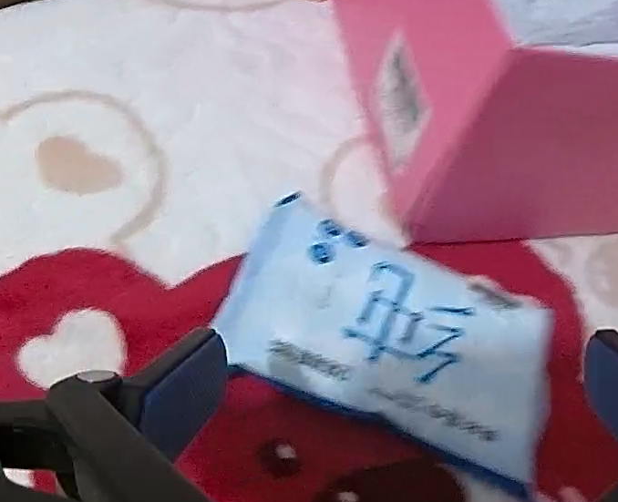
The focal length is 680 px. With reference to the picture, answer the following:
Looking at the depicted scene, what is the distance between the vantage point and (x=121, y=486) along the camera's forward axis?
7.2 cm

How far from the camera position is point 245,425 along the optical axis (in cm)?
22.1

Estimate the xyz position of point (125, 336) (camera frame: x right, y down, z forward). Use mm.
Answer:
(-64, 30, 232)

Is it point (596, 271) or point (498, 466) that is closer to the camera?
point (498, 466)

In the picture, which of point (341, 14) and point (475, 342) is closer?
point (475, 342)

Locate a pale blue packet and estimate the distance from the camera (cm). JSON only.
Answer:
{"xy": [394, 357], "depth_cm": 22.7}

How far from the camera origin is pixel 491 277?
279 mm

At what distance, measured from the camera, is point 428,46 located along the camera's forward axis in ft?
0.775

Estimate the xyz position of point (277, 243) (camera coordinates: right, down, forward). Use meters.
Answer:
(-0.011, -0.003, 0.241)

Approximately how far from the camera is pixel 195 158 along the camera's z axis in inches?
10.89

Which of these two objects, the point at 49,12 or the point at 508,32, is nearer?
the point at 508,32

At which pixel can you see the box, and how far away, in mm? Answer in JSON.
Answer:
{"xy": [576, 147], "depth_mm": 232}

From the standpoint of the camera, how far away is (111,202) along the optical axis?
0.847 feet

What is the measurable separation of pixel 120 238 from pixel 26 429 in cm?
17.0

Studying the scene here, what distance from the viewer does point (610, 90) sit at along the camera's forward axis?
0.205 meters

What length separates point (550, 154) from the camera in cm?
23.4

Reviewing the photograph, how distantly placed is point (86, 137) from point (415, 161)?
0.134 metres

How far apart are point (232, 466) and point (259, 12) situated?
0.732 ft

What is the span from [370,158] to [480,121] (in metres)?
0.093
